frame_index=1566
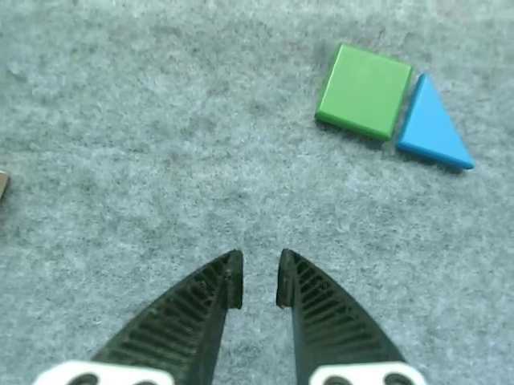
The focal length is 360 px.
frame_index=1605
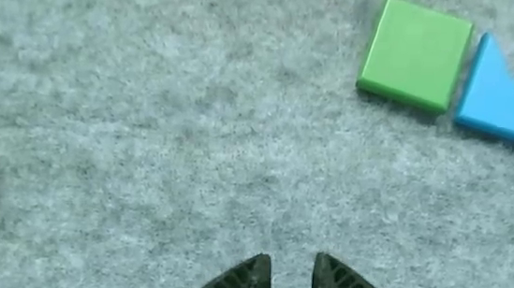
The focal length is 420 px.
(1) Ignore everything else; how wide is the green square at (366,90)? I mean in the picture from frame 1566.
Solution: 1.4 inches
